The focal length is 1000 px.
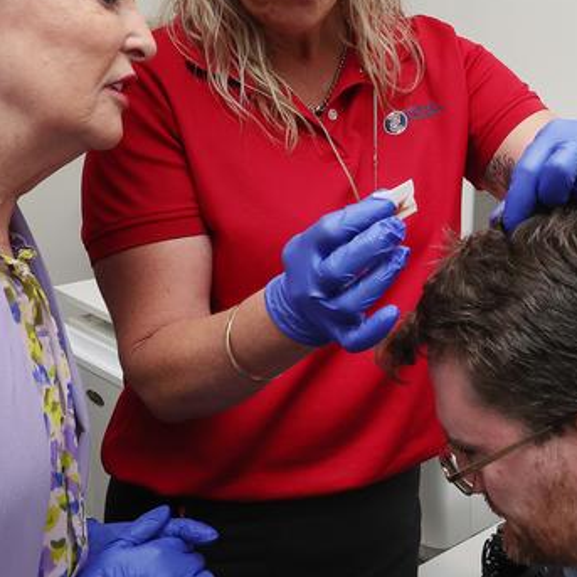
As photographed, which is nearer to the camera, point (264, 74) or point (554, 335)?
point (554, 335)

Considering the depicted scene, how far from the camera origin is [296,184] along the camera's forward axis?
123 centimetres

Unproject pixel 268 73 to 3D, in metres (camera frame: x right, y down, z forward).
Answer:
(-0.03, -0.27, 1.26)

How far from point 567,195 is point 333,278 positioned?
0.79ft

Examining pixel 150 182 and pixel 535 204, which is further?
pixel 150 182

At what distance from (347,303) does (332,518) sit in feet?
1.19

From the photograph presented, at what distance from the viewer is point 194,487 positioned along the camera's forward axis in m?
1.25

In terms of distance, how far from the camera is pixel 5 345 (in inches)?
33.9

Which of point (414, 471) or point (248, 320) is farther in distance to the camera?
point (414, 471)

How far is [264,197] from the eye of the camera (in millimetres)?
1211

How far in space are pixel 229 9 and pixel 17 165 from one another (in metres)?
0.44

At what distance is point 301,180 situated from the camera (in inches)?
48.5

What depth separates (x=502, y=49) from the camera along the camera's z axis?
2.12 metres

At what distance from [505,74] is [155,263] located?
569 mm

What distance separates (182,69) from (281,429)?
1.52 ft

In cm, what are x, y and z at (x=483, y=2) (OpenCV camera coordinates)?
(41, -61, 213)

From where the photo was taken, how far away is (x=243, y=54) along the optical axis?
126 centimetres

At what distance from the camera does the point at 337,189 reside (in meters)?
1.24

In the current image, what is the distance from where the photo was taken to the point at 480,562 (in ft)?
5.60

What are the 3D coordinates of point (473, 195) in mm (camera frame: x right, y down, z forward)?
(349, -176, 1913)

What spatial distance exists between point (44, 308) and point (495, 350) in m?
0.46

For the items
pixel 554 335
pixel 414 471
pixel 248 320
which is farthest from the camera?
pixel 414 471

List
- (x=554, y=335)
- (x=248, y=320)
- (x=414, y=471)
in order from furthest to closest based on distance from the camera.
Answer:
1. (x=414, y=471)
2. (x=248, y=320)
3. (x=554, y=335)
